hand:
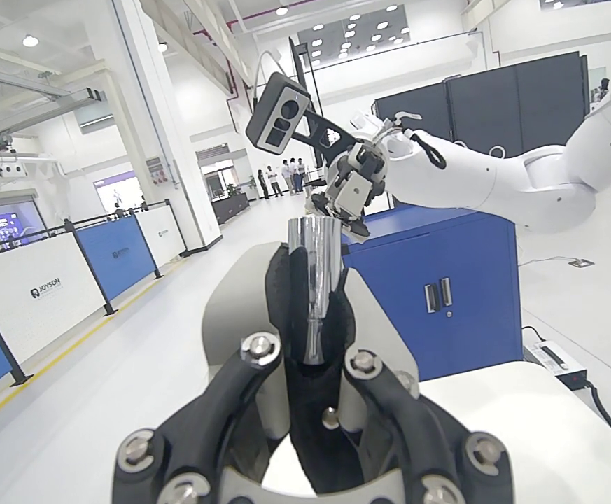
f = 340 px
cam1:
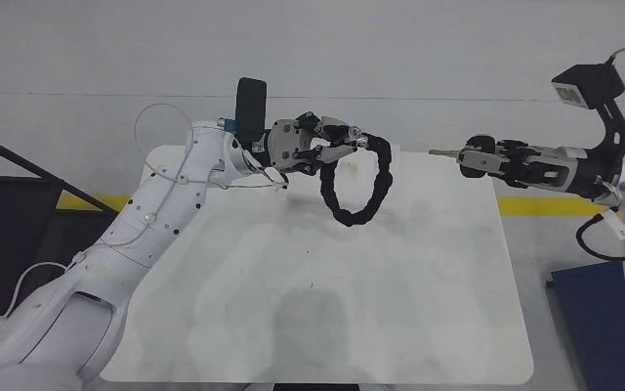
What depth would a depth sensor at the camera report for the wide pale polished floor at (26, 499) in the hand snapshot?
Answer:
about 4.6 ft
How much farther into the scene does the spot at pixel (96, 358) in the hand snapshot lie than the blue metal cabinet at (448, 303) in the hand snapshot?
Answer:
about 5.3 ft
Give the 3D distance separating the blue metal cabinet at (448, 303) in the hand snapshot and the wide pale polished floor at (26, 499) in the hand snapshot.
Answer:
about 6.8 ft
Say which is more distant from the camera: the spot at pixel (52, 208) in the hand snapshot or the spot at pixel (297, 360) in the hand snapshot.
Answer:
the spot at pixel (52, 208) in the hand snapshot
